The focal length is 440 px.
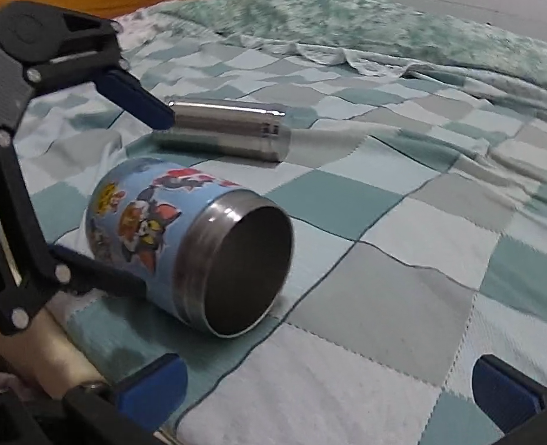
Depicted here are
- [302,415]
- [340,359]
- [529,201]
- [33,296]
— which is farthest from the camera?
[529,201]

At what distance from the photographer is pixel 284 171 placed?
43.5cm

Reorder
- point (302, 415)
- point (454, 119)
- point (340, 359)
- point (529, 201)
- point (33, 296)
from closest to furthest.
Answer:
1. point (33, 296)
2. point (302, 415)
3. point (340, 359)
4. point (529, 201)
5. point (454, 119)

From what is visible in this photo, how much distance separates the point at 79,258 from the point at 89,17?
0.435 ft

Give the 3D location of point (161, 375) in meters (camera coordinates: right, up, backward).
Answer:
(-0.032, -0.042, -0.115)

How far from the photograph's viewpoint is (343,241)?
12.62 inches

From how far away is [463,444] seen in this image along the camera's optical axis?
0.527 feet

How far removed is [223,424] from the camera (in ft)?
0.577

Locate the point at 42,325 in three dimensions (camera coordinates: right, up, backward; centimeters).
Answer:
(-14.0, -5.8, -23.2)

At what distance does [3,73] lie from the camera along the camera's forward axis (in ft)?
0.521

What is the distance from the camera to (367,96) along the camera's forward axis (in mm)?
713

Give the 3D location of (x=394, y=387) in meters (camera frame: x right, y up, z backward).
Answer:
(0.058, -0.080, -0.196)

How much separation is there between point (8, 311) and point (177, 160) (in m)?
0.324

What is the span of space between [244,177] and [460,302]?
0.236 metres

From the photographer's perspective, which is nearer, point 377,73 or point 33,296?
point 33,296

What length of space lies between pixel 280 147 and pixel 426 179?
156 mm

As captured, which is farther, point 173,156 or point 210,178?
point 173,156

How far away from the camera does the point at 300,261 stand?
0.295 meters

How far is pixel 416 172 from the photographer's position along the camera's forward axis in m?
0.452

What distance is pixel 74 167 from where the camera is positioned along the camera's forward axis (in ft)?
1.387

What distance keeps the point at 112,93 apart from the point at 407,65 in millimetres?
853

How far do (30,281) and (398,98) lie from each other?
69.8 cm

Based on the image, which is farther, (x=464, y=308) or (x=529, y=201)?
(x=529, y=201)
